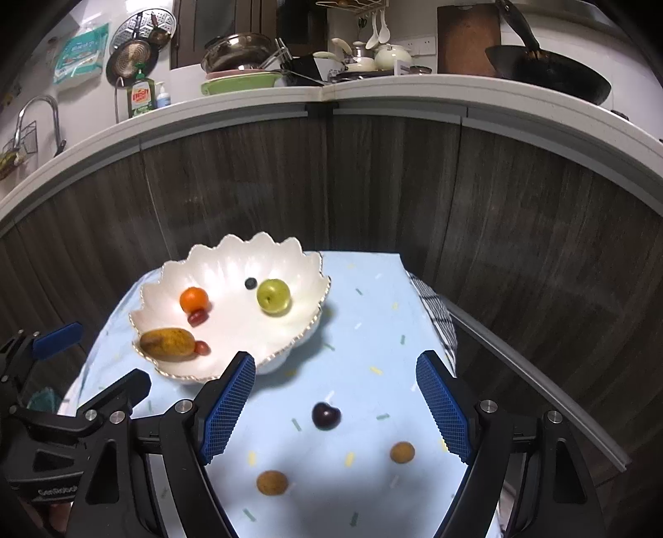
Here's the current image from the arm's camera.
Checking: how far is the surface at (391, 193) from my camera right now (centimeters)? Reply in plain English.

The z-distance from the camera to the surface at (391, 193) is 47.2 cm.

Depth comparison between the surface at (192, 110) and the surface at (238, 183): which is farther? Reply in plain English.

Between the surface at (192, 110) and the surface at (238, 183), the more distant from the lens is the surface at (238, 183).

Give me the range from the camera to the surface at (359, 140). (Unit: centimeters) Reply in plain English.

Looking through the camera, the surface at (359, 140) is about 48.0 cm away.

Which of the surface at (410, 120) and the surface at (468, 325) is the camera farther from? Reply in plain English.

Looking at the surface at (410, 120) and the surface at (468, 325), the one further back is the surface at (468, 325).

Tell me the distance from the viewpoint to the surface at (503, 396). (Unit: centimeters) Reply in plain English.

The camera sees the surface at (503, 396) at a depth of 37.7 cm.

